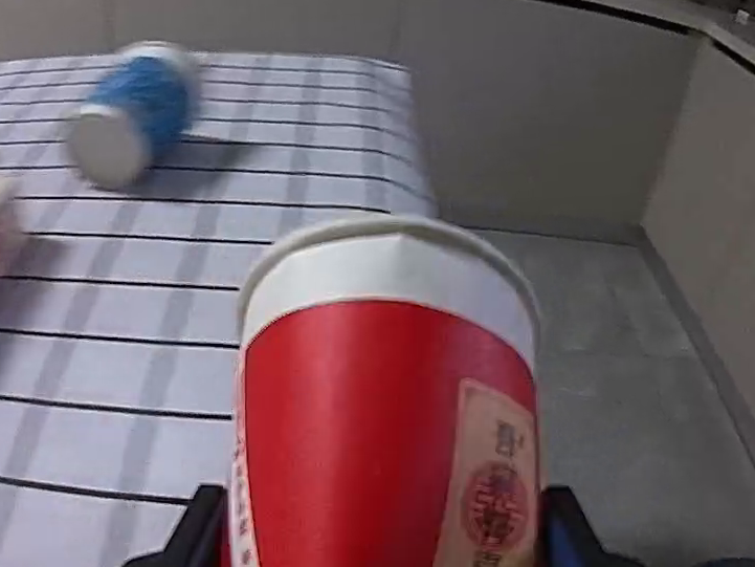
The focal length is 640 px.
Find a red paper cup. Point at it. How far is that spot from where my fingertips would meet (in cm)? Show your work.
Where the fingertips would meet: pixel (378, 503), depth ≈ 13.1 cm
Red paper cup: pixel (390, 461), depth ≈ 8.2 cm
Ahead = object depth - fingertip depth = 8.2 - 13.1 = -4.9 cm
Right of the fingertips ≈ 0.2 cm
Down from the fingertips ≈ -1.8 cm
Straight-line distance = √(ahead² + right² + down²) = √((-4.9)² + 0.2² + (-1.8)²) = 5.2 cm
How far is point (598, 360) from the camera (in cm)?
148.0
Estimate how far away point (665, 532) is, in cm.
112.7
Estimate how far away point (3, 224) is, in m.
0.26
